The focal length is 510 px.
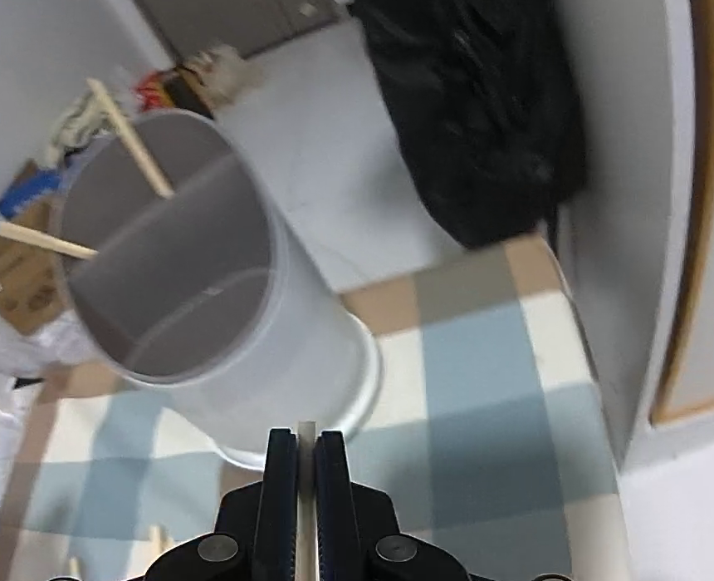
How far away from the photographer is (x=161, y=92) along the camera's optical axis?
168.2 centimetres

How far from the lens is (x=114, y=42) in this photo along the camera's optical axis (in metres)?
1.934

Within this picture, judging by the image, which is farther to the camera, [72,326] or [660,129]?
[72,326]

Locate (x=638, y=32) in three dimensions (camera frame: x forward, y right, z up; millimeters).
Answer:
(232, 162, 146)

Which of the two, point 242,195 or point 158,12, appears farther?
point 158,12

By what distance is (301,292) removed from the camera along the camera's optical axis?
0.713ft

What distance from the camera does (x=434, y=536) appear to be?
21.9cm

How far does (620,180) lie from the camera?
0.364 m

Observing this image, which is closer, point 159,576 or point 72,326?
point 159,576

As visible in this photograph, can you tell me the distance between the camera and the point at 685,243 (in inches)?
11.50

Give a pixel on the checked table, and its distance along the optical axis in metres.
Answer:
(476, 352), 0.281 metres

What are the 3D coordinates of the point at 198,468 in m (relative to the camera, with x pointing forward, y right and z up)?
(0.296, -0.098, -0.111)

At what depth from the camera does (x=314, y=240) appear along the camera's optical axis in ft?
3.648

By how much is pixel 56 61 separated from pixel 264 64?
90.6cm

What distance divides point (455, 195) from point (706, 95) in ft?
0.882

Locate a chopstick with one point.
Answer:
(306,576)

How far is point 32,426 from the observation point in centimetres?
38.2

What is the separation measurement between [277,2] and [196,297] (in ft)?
7.653

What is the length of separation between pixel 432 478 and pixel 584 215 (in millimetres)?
388
